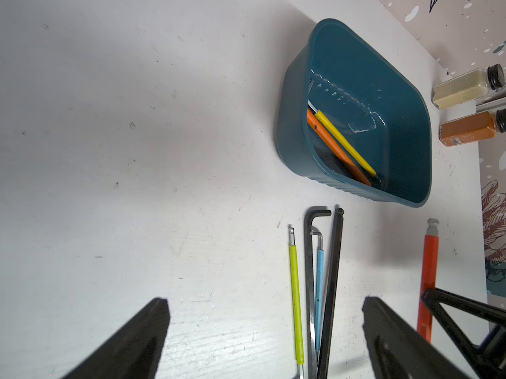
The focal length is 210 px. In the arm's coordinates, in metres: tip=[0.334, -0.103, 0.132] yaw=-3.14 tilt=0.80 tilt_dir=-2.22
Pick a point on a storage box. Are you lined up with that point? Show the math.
Storage box: pixel (292, 141)
Where the gripper would land if lowered straight down: (197, 260)
Error right in the image ≈ 0.078 m
Error up in the image ≈ 0.107 m
Image right, in the arm's axes = (cos(yaw), sin(yaw)) = (cos(-3.14), sin(-3.14)) = (-1.000, -0.002)
Image up, in the arm's axes = (-sin(yaw), cos(yaw)) = (0.002, -1.000)
Move = error right × image right + error up × image up = 0.078 × (-1.000, -0.002) + 0.107 × (0.002, -1.000) = (-0.078, -0.107) m
New position = tip + move = (0.334, -0.103) + (-0.078, -0.107) = (0.256, -0.210) m
Length of the move = √((-0.078)² + (-0.107)²) = 0.132 m
Lined up (within 0.02 m)? 0.132 ≥ 0.02, so no
